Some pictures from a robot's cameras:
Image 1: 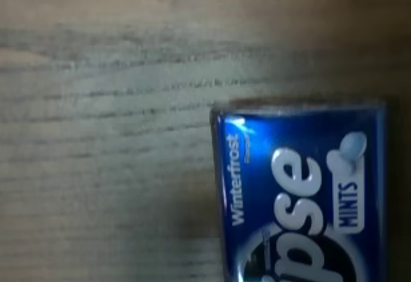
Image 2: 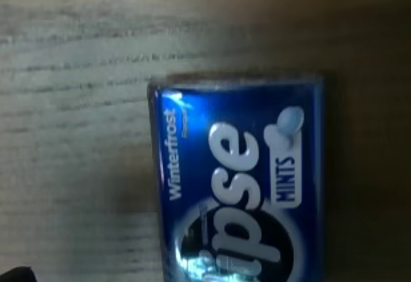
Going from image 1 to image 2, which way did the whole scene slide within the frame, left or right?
Left.
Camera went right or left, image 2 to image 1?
Left.
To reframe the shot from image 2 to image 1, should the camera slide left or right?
Left.
